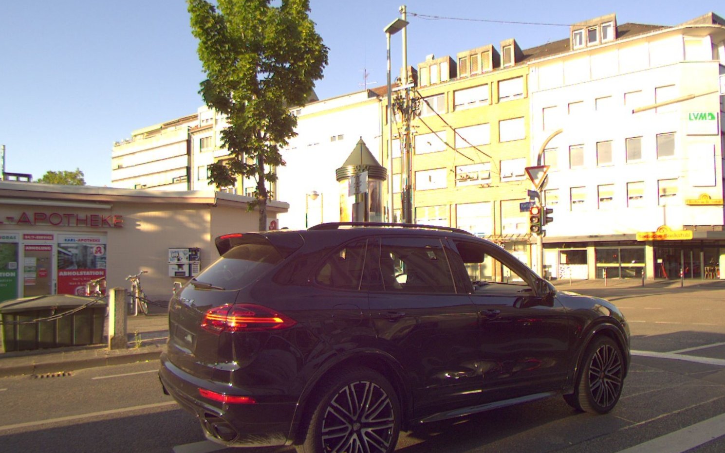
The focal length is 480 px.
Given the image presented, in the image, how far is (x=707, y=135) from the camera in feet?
111

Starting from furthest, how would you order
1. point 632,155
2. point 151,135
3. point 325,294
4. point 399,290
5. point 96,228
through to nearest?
point 151,135, point 632,155, point 96,228, point 399,290, point 325,294

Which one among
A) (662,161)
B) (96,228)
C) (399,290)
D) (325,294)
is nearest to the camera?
(325,294)

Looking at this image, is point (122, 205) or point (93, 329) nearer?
point (93, 329)

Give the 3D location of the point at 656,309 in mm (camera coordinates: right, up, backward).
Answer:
(8331, -2275, -14066)

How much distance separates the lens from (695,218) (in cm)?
3340

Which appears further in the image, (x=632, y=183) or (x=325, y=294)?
(x=632, y=183)

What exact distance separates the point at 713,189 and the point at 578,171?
819 centimetres

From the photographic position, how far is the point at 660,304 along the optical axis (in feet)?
49.0

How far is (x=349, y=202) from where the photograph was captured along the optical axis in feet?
40.9

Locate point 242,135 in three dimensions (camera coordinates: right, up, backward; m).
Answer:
(-2.98, 2.16, -11.76)

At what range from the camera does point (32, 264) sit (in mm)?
15520

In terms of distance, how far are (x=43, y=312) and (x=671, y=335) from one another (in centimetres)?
1129

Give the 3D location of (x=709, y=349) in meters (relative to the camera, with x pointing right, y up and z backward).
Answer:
(5.46, -1.87, -7.85)

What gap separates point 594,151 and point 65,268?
114 feet

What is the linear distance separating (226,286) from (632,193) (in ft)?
124

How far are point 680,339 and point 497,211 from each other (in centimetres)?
3167

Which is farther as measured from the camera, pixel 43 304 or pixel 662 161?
pixel 662 161

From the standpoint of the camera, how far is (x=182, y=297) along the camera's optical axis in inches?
129

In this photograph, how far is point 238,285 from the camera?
9.85 ft

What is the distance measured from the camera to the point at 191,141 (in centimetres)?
5882

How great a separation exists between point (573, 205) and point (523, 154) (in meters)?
5.36

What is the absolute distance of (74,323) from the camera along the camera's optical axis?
8201mm
